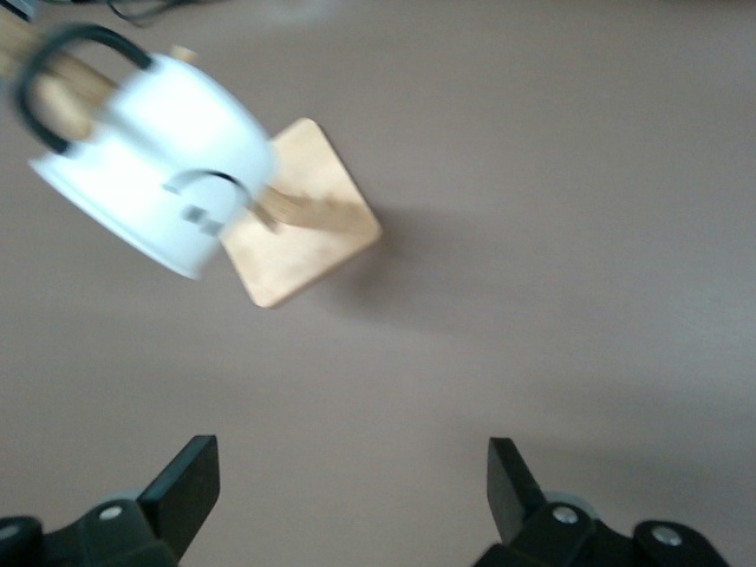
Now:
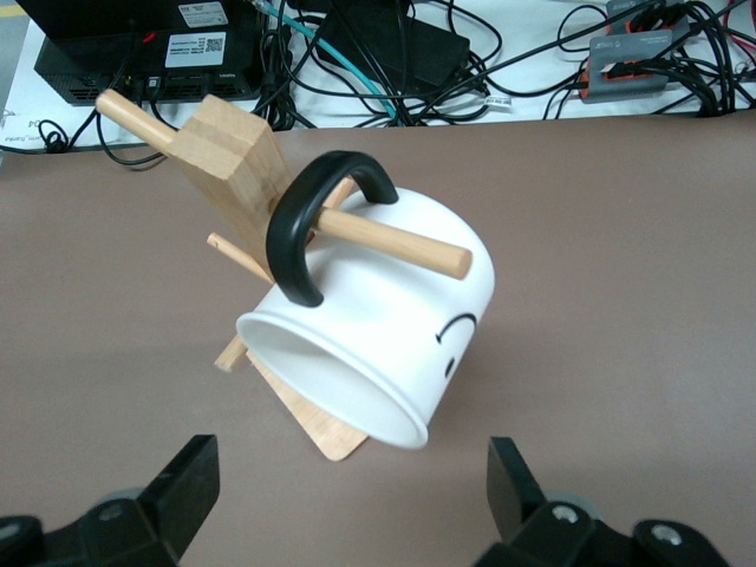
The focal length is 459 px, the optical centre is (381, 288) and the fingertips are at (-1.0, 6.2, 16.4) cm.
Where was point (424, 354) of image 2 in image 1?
[166, 207]
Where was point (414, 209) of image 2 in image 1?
[169, 77]
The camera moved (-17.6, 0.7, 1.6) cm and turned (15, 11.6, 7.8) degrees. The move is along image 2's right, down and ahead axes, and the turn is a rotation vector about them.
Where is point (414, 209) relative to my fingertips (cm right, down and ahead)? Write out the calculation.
Same point in image 1: (169, 77)
Lens distortion: small
Without the rotation = (169, 77) rotated by (-15, -11.6, -7.8) degrees = (44, 230)
Disparity in x = 44 - 414 = -370 px
Pixels from centre = 44 - 381 = -337 px
Depth = (focal length × move right - pixels from centre × move ahead) / disparity = (459 × (-17.6) - (-337) × 1.6) / (-370) = (-8078.4 - (-539.2)) / (-370) = -7539.2 / (-370) = 20.4 cm
Right of the camera = (x - centre x) × depth / focal length = (414 - 381) × 20.4 / 459 = 1.5 cm
Down from the camera = (y - centre y) × depth / focal length = (209 - 288) × 20.4 / 459 = -3.5 cm
Offset = (right, down, depth) - fingertips = (1.5, -3.5, 20.4) - (-1.0, 6.2, 16.4) = (2.5, -9.7, 4.0) cm
Between the fingers? no
